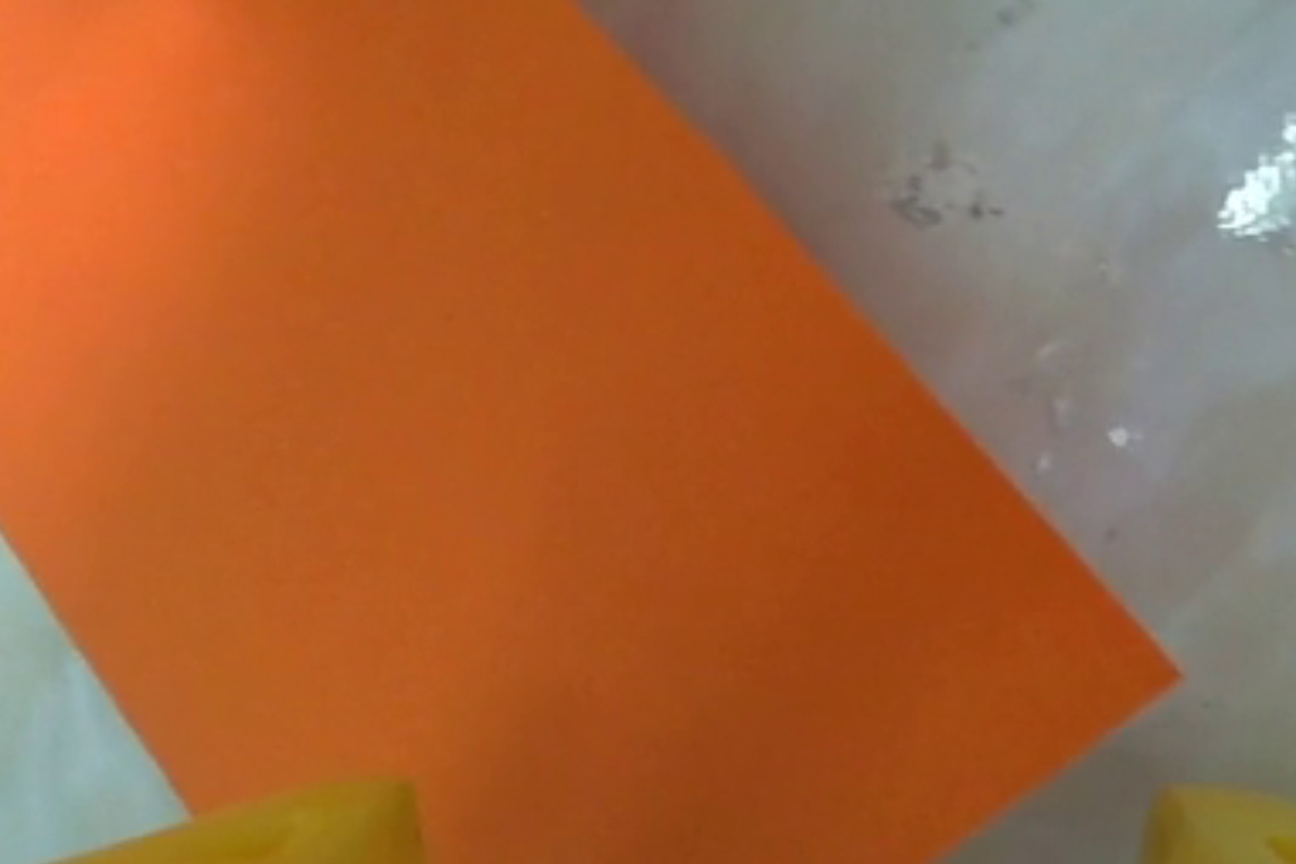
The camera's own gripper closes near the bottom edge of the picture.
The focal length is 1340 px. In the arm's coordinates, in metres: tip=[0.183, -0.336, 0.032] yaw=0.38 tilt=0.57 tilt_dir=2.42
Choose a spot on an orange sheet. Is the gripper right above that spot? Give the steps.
Orange sheet: pixel (389, 450)
Spot straight below the gripper: (811, 818)
Offset right in the image ≈ -0.036 m
Offset up in the image ≈ 0.027 m
Image right, in the arm's axes = (cos(yaw), sin(yaw)) = (cos(0.38), sin(0.38)) = (0.929, 0.371)
Image up, in the arm's axes = (-sin(yaw), cos(yaw)) = (-0.371, 0.929)
Move = offset right * image right + offset up * image up = -0.036 * (0.929, 0.371) + 0.027 * (-0.371, 0.929) = (-0.043, 0.012) m
Target = tip + move = (0.183, -0.336) + (-0.043, 0.012) = (0.140, -0.324) m
Length of the move = sqrt((-0.043)^2 + 0.012^2) = 0.045 m
Lined up (within 0.02 m)? 0.045 >= 0.02, so no
